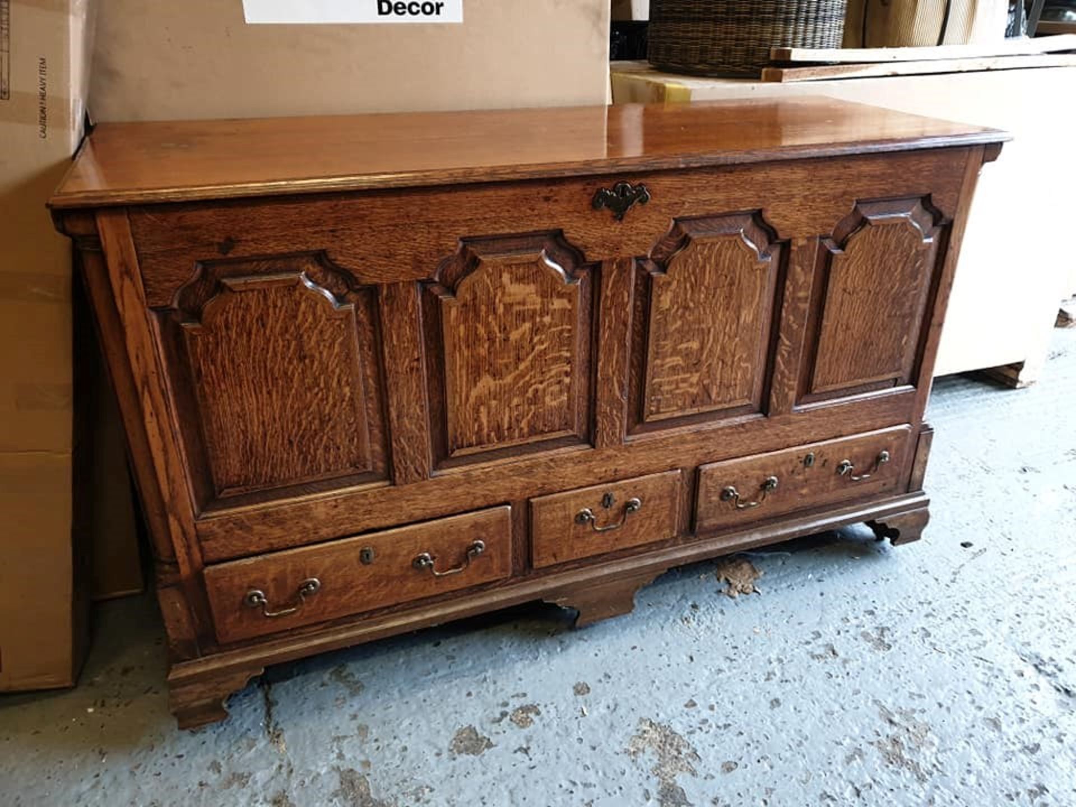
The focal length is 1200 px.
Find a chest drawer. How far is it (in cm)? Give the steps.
Position in the image: (357, 574)
Edges: (211, 606), (510, 539)
Apparent span = √((510 − 211)² + (606 − 539)²) = 306 px
Physical span ≈ 46.9 cm
Distance from the camera = focal length × physical span / apparent span = 1200 × 46.9 / 306 = 183.9 cm
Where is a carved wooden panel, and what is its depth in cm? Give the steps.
Position in the image: (278, 376)
Edges: (237, 261), (316, 487)
Apparent span = √((316 − 237)² + (487 − 261)²) = 239 px
Physical span ≈ 33.6 cm
Distance from the camera = focal length × physical span / apparent span = 1200 × 33.6 / 239 = 168.7 cm
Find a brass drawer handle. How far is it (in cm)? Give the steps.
Position in the image: (299, 594)
Edges: (250, 606), (320, 589)
Apparent span = √((320 − 250)² + (606 − 589)²) = 72 px
Physical span ≈ 10.9 cm
Distance from the camera = focal length × physical span / apparent span = 1200 × 10.9 / 72 = 181.7 cm
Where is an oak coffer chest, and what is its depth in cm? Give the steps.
Position in the image: (504, 351)
Edges: (123, 409), (949, 286)
Apparent span = √((949 − 123)² + (409 − 286)²) = 835 px
Physical span ≈ 125.6 cm
Distance from the camera = focal length × physical span / apparent span = 1200 × 125.6 / 835 = 180.5 cm
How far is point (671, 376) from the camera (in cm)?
189.6
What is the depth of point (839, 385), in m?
2.021
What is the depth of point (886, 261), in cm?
193.8
